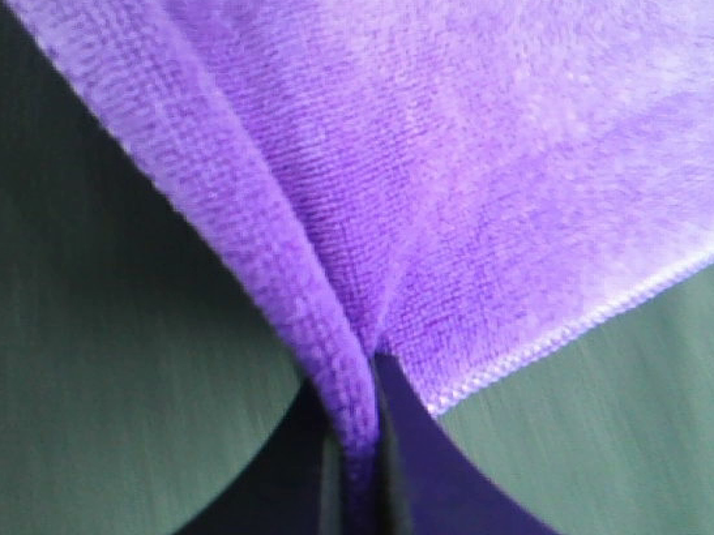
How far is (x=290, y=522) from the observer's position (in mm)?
69

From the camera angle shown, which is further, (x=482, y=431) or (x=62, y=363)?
(x=482, y=431)

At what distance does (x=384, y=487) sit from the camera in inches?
3.25

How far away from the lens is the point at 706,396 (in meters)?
0.24

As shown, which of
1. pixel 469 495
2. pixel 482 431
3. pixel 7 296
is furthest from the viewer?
pixel 482 431

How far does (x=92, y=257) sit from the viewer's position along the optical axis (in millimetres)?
141

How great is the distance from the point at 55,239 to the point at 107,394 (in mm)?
38

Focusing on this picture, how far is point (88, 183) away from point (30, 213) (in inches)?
0.50

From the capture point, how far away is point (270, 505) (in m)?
0.07

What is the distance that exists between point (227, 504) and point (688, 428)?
21.7 centimetres

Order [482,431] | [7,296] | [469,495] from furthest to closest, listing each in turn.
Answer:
[482,431] > [7,296] > [469,495]

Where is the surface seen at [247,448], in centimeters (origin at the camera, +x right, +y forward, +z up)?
(-2.8, 16.5, -4.5)

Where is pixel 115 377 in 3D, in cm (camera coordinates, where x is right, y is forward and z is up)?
(-5.5, 14.8, -2.5)

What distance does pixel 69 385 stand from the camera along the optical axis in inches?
5.68

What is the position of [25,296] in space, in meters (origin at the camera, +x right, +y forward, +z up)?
(-0.070, 0.136, -0.006)

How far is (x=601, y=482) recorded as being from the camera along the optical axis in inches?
8.80

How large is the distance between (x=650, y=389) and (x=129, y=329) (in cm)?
17.7

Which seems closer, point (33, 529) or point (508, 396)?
point (33, 529)

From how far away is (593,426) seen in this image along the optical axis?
219mm

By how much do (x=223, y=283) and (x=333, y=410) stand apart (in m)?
0.07

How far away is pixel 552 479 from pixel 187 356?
12.8 centimetres

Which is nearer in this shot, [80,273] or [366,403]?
[366,403]

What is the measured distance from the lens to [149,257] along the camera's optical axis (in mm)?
146
